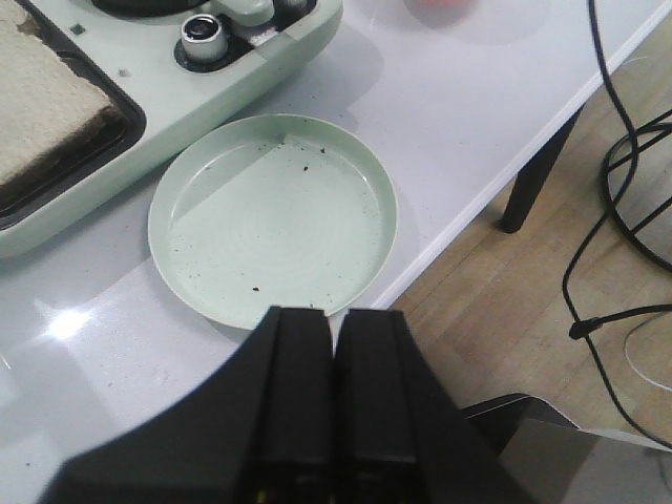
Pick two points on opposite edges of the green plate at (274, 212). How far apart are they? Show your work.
Actual size ≈ 18.4 cm
Edges: (150, 240), (395, 197)
Apparent size = sqrt((395 - 150)^2 + (240 - 197)^2) = 249 px
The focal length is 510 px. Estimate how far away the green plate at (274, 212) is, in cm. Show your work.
Distance = focal length * actual size / apparent size = 510 * 18.4 / 249 = 37.7 cm
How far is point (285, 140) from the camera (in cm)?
43.5
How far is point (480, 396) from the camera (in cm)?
109.4
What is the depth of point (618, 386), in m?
1.103
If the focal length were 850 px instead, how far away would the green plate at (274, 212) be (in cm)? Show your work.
Distance = focal length * actual size / apparent size = 850 * 18.4 / 249 = 62.8 cm
